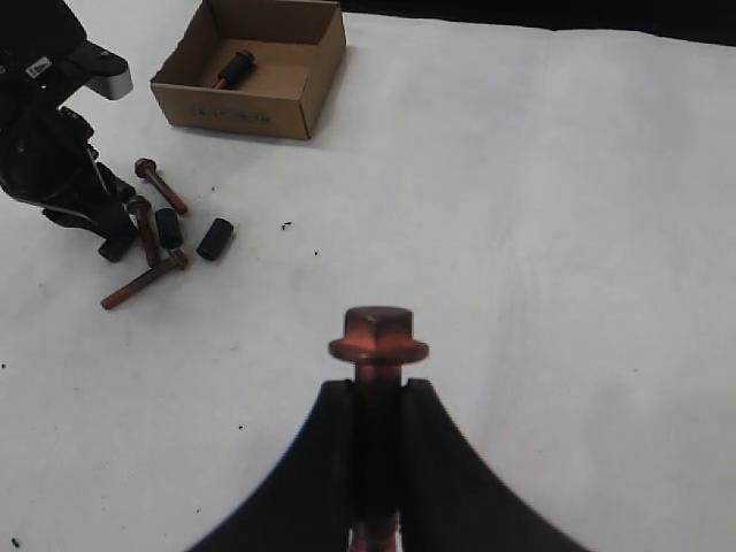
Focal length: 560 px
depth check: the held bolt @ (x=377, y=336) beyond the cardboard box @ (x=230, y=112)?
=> no
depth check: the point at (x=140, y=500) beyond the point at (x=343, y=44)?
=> no
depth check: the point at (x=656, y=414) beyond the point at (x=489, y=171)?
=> no
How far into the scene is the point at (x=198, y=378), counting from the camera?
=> roughly 41.5 centimeters
